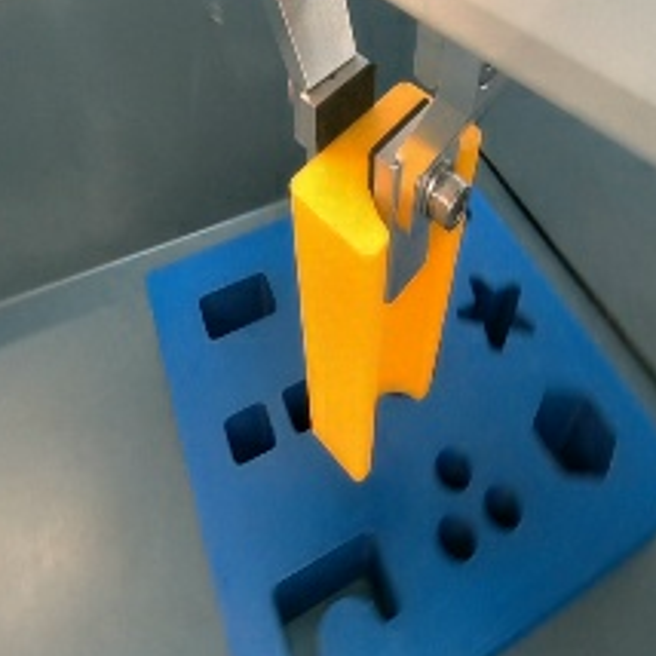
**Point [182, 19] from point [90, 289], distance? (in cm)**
16.3 centimeters

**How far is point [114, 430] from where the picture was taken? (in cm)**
30.7 centimeters

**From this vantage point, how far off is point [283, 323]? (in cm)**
28.3 centimeters

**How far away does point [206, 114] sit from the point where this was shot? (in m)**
0.363 meters

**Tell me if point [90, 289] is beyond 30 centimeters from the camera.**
Yes

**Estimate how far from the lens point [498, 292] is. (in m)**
0.297 meters

